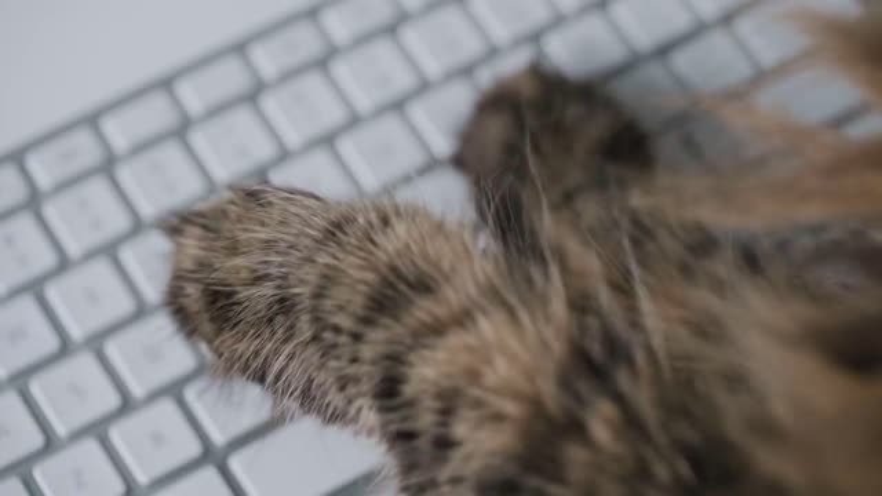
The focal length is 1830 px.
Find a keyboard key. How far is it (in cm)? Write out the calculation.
Location: (820, 91)
Edges: (755, 97), (860, 95)
Size in pixels = sqrt((860 - 755)^2 + (97 - 95)^2) = 105 px
Physical size ≈ 2.4 cm
Depth = focal length * physical size / size in pixels = 1830 * 2.4 / 105 = 41.8 cm
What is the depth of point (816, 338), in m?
0.317
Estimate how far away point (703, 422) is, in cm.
32.2
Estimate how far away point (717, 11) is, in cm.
43.5
